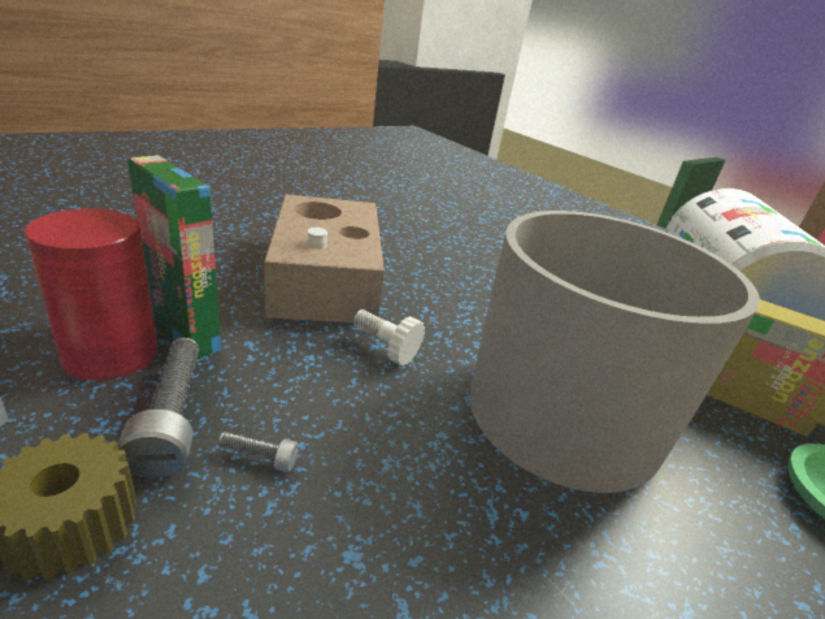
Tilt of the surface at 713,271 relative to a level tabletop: 90°
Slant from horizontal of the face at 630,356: 89°
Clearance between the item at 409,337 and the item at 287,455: 6.9 centimetres
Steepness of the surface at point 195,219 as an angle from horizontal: 90°
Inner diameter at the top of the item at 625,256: 8.9 centimetres
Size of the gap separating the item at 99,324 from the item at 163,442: 1.1 centimetres
